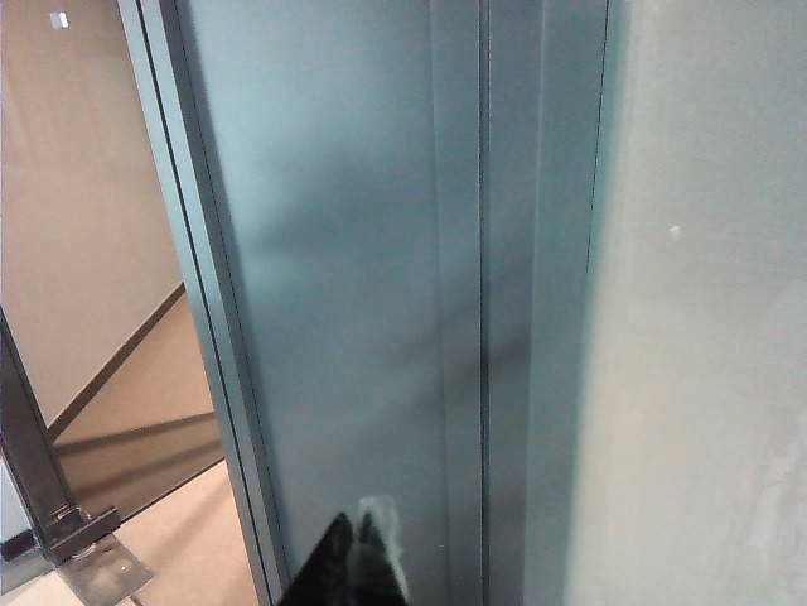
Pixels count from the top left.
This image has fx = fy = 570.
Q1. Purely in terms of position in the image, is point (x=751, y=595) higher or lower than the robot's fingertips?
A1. lower

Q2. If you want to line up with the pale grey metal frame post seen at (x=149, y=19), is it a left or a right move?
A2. left

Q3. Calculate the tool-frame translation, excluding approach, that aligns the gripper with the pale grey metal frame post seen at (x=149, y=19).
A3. left by 16.7 cm; up by 4.2 cm

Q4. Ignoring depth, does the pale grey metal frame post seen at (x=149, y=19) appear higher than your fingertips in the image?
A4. yes

